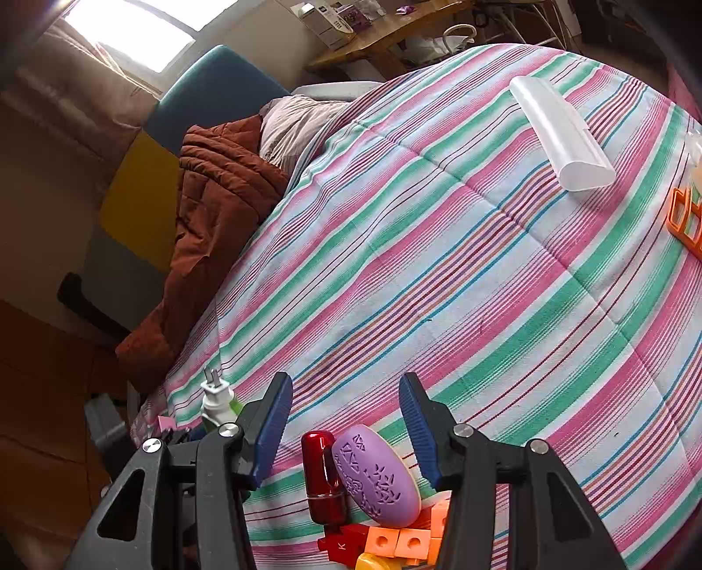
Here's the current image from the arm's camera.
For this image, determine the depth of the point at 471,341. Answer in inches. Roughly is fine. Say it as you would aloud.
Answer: Six inches
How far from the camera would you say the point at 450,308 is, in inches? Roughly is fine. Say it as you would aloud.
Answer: Seven inches
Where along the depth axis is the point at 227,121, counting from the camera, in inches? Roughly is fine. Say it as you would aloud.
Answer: Twenty-four inches
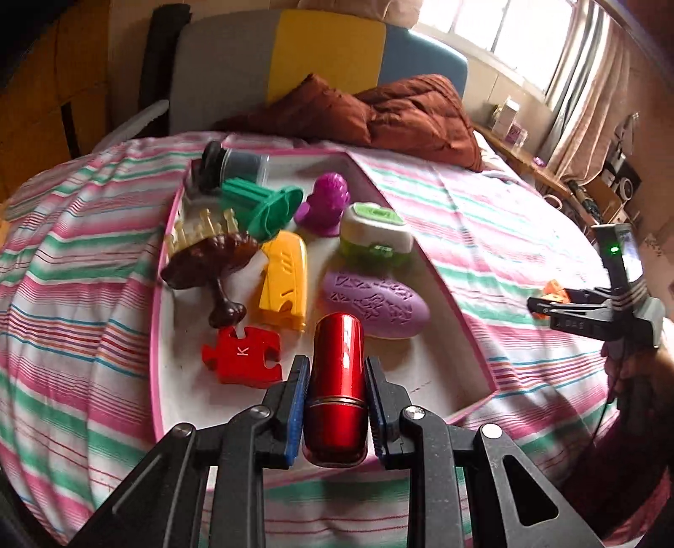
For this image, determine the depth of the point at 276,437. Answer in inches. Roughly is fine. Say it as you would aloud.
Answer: Three inches
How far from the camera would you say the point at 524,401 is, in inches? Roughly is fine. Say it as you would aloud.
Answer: Six inches
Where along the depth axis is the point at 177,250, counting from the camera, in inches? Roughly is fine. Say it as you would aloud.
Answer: Five inches
